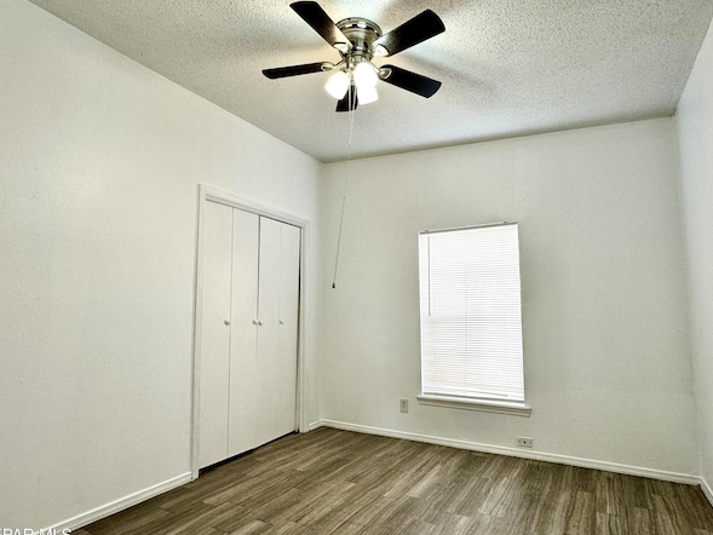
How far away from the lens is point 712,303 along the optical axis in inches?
96.8

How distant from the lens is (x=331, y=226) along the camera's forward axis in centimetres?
456

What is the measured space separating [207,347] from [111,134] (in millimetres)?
1539

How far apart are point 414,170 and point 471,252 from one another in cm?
99

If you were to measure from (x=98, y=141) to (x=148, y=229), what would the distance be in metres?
0.57

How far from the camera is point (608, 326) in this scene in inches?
131

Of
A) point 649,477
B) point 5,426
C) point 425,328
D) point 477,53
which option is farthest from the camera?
point 425,328

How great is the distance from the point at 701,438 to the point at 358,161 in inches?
141

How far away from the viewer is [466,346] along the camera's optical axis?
3.82 metres

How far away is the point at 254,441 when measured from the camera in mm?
3635

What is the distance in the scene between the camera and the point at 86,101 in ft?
8.17

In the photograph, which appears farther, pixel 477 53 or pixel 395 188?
pixel 395 188

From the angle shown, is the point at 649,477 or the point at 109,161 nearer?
the point at 109,161

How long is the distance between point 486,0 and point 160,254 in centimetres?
238

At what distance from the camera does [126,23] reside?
93.5 inches

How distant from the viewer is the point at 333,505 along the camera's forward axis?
8.71 ft

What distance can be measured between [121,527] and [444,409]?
8.36 feet

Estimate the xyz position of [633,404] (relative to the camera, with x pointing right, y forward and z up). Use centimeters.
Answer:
(207, 321, -103)

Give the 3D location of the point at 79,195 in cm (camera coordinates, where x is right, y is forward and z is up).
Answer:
(-152, 243, 40)

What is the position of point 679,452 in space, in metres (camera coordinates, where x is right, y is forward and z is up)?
(2.31, 3.06, -1.32)

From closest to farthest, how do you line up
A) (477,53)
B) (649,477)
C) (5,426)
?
(5,426)
(477,53)
(649,477)

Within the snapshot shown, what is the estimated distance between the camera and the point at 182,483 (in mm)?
2924

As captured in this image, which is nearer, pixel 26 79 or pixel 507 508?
pixel 26 79
